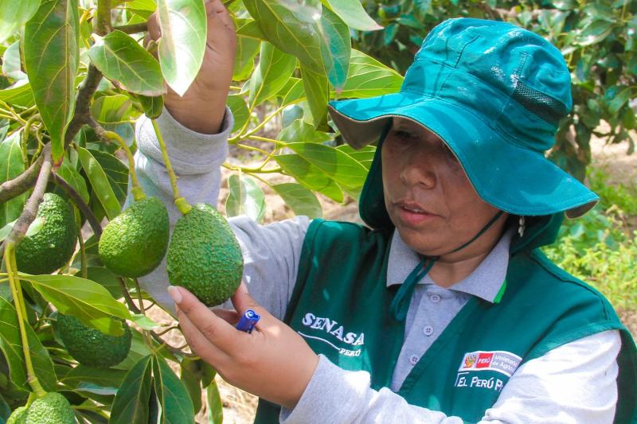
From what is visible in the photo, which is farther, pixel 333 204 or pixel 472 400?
pixel 333 204

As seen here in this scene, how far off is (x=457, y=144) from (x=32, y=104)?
2.17ft

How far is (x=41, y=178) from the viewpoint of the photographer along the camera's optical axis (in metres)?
0.95

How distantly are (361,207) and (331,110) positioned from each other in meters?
0.20

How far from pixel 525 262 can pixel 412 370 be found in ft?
0.94

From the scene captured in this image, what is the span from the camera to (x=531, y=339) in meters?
1.24

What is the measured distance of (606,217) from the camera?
13.7 feet

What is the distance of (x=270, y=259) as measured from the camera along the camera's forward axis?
1.41 m

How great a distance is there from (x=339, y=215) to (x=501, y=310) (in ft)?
9.71

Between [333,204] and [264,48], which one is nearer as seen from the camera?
[264,48]

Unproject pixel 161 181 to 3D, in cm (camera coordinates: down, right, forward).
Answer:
(-5, -24, 121)

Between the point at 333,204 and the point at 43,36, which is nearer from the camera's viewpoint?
the point at 43,36

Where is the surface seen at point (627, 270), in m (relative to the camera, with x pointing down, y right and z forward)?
(0.27, 1.43, 3.71)

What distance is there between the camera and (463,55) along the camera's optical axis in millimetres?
1272

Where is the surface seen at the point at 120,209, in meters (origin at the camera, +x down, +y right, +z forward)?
(0.00, -0.30, 1.20)

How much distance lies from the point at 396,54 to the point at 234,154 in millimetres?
1820

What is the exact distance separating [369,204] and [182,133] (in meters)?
0.45

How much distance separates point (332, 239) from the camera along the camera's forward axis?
146cm

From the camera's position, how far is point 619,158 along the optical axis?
19.1 feet

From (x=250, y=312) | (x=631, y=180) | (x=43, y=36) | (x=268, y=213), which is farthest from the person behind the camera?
(x=631, y=180)

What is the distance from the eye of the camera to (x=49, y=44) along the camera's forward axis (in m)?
0.87

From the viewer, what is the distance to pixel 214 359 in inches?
40.4

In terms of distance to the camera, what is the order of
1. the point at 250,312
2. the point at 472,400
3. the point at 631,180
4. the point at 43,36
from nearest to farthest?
the point at 43,36 → the point at 250,312 → the point at 472,400 → the point at 631,180
